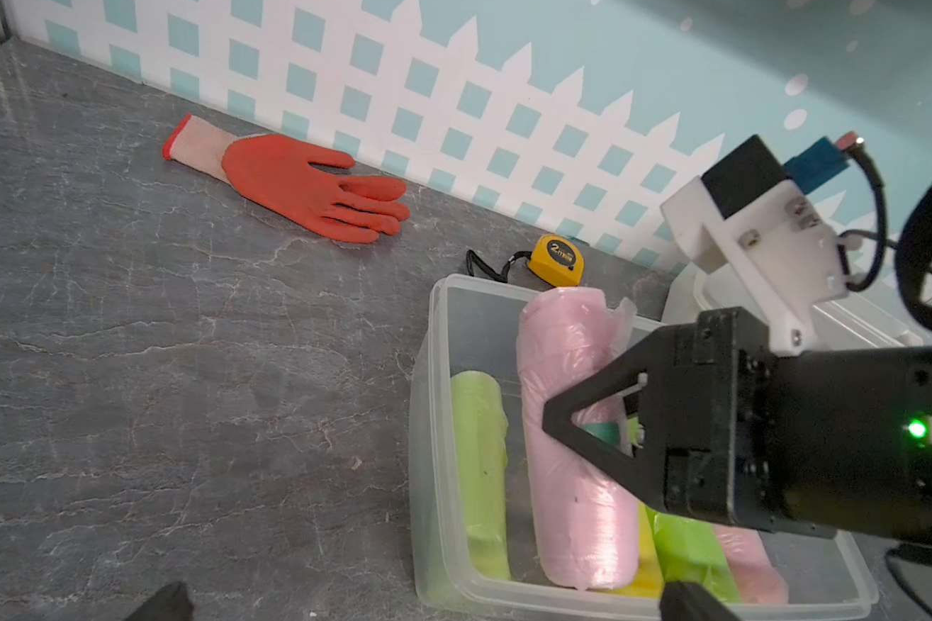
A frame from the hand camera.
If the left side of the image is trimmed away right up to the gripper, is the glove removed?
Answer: yes
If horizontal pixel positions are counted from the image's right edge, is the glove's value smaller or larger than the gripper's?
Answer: larger
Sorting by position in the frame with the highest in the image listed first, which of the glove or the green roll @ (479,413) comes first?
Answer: the glove
